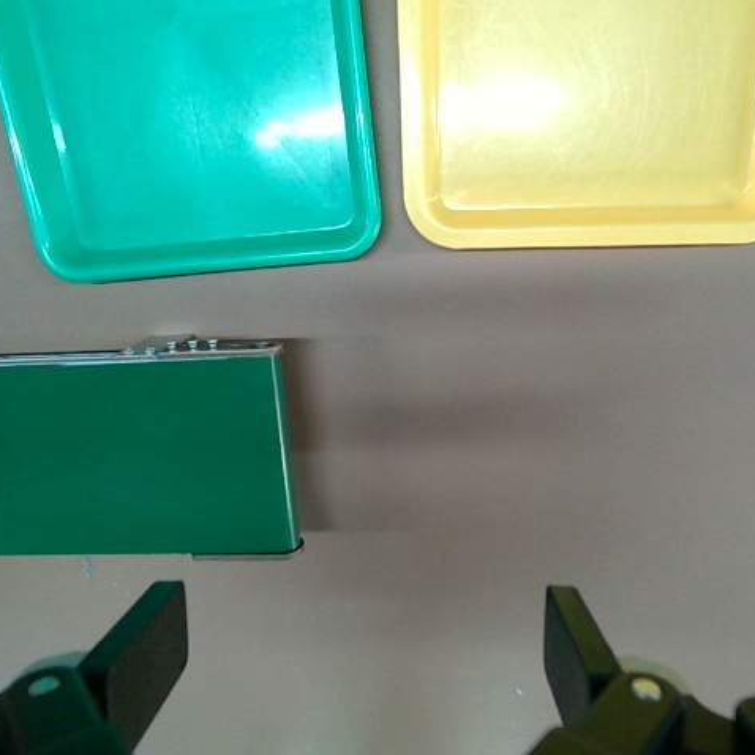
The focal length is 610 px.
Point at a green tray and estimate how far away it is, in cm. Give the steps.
Location: (191, 131)
Endpoints: (10, 142), (368, 109)
Span in the image = √((368 − 10)² + (142 − 109)²) = 360 px
Real span ≈ 25.1 cm
Distance = focal length × real span / span in the image = 610 × 25.1 / 360 = 42.5 cm
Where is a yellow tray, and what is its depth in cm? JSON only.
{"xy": [574, 122], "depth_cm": 41.8}
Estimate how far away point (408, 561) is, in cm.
52.7
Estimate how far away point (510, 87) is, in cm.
41.3
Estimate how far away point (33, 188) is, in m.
0.43
